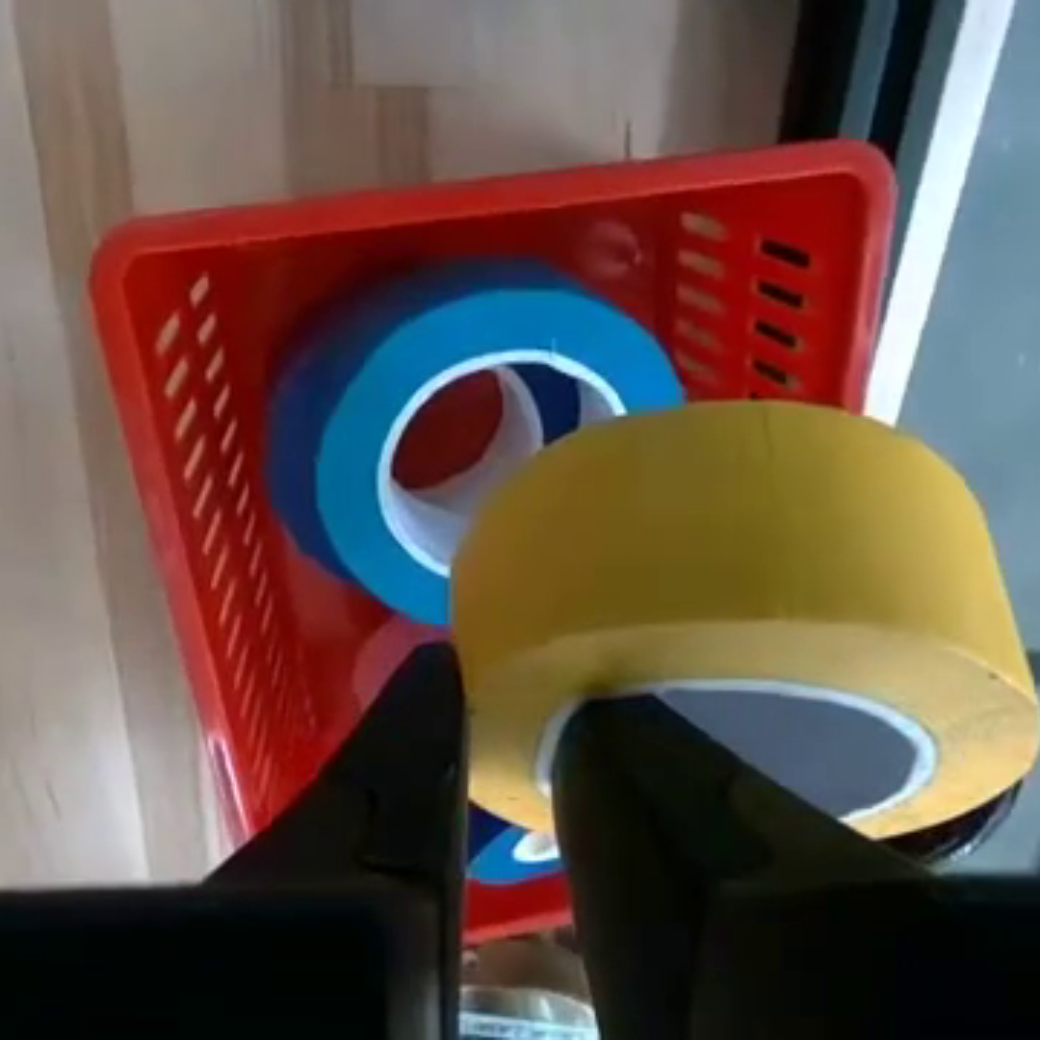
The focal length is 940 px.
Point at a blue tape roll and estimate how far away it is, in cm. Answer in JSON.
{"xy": [483, 316], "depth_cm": 13.6}
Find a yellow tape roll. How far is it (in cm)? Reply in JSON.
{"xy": [729, 559], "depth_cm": 8.0}
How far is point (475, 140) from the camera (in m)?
0.17
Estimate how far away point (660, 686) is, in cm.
8.7
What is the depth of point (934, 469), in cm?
9.2
